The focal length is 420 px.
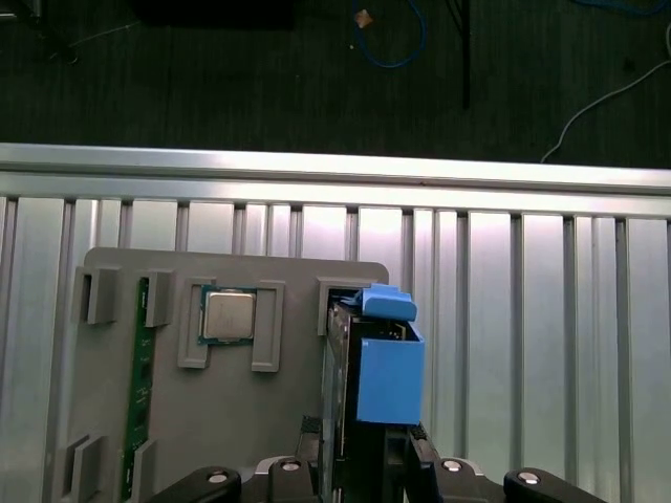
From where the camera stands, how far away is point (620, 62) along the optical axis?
3.897 ft

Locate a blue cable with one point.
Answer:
[391,66]

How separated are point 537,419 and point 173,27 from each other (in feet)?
4.16

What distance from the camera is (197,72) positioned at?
1123 mm

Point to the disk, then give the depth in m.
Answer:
(388, 377), 0.126 m

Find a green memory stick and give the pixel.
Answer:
(133, 388)

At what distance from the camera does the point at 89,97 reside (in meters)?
1.11

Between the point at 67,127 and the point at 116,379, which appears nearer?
the point at 116,379

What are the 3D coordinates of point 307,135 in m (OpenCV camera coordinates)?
(-0.075, -0.327, 1.121)

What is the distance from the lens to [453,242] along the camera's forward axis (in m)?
0.29

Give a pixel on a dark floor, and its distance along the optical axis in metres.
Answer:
(209, 85), 1.122 metres

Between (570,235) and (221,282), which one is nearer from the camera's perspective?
(221,282)

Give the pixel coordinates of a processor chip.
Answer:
(228, 314)

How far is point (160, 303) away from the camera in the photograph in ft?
0.85

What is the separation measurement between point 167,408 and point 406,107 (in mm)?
1054

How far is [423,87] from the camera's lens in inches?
45.16

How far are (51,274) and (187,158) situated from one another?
0.12m

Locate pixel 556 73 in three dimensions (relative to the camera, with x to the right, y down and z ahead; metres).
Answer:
(0.631, -0.522, 1.174)

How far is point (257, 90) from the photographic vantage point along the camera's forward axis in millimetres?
1126

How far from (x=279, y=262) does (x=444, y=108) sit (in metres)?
1.02

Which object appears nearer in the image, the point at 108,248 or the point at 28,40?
the point at 108,248

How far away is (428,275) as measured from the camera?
0.29m
